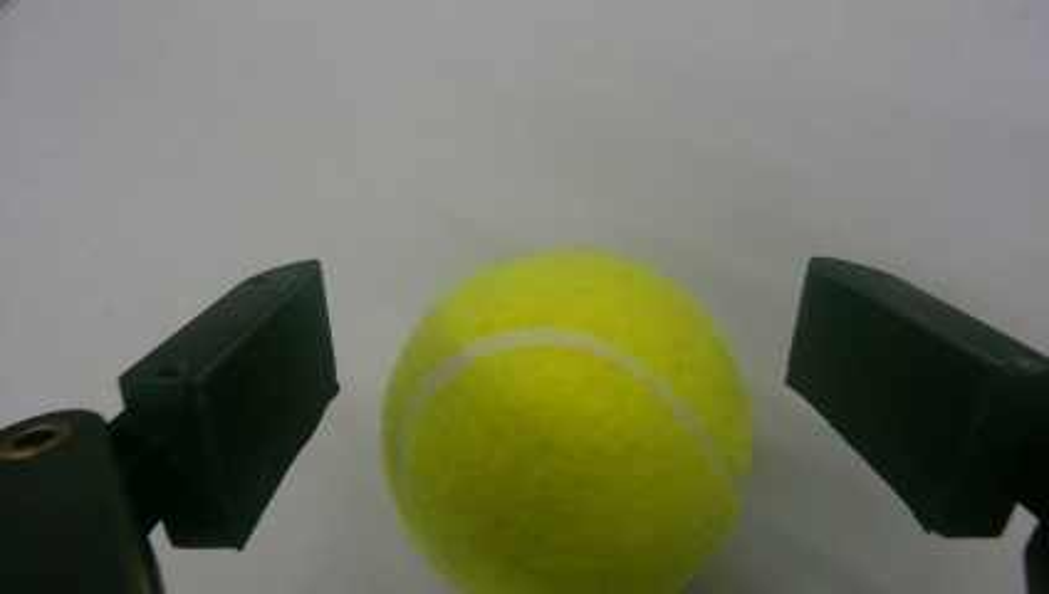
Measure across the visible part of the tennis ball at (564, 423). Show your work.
Actual size ≈ 6.1 cm
Opposite edges: (384, 423), (750, 423)
Size in the image = 750 - 384 = 366 px
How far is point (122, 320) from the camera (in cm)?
17.4
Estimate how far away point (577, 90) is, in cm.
17.8
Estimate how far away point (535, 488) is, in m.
0.071
